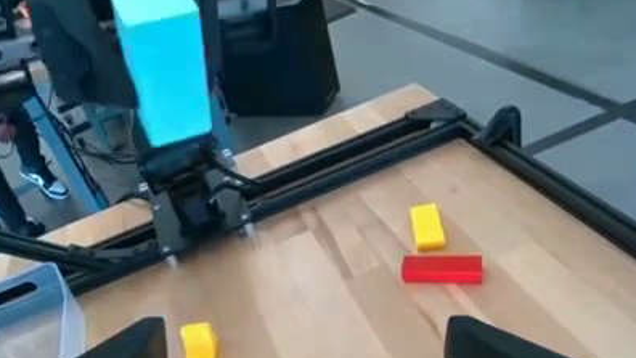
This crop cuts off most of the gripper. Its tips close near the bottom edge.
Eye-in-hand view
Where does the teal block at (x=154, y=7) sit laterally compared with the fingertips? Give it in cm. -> Left 5.9 cm
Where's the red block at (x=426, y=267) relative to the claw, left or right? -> Right
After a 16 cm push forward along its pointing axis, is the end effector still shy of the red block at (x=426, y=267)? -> Yes
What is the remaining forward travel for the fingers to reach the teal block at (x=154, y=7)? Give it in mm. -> Approximately 158 mm
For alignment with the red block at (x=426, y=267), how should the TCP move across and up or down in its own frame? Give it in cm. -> Right 15.4 cm, then down 14.2 cm
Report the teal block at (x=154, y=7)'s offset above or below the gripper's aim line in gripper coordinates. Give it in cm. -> Up 7.7 cm
